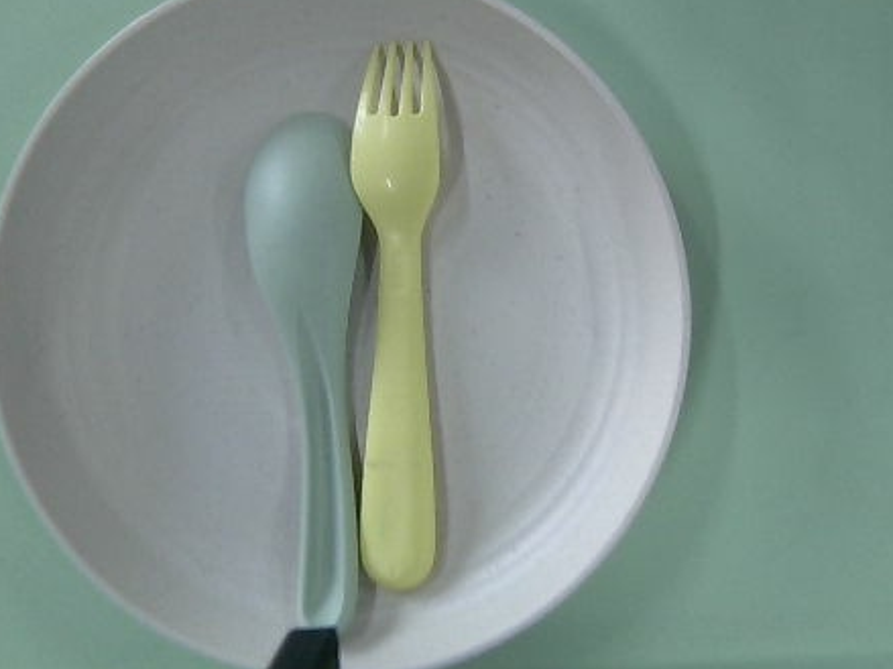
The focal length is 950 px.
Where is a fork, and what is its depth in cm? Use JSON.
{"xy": [395, 129], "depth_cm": 27.1}
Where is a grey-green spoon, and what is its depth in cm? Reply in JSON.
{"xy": [300, 200], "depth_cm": 27.0}
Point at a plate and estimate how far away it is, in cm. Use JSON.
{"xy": [143, 383], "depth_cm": 28.6}
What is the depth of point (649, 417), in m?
0.265
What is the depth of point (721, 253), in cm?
28.5
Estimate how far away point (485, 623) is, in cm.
26.6
